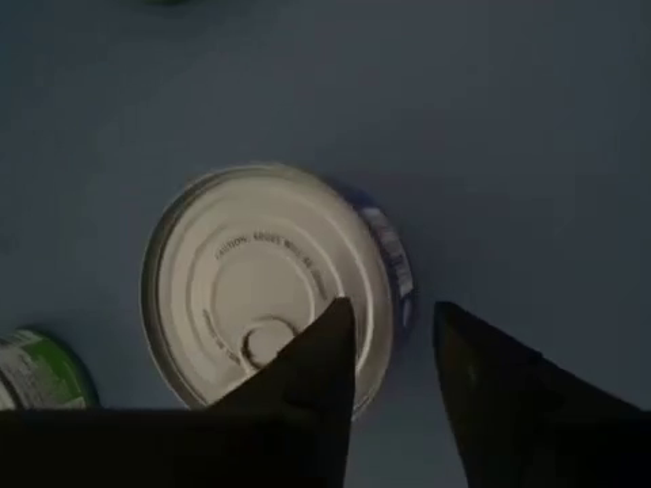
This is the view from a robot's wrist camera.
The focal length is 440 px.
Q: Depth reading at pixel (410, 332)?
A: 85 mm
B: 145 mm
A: B
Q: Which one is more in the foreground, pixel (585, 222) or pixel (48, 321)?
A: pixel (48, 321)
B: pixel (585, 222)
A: B
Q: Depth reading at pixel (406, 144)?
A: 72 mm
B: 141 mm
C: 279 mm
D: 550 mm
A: B
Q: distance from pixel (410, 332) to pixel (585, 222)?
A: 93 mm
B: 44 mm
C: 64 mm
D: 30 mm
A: C
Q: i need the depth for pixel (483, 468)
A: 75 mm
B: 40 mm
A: A
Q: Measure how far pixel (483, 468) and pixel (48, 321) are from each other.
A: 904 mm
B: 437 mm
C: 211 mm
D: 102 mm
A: C
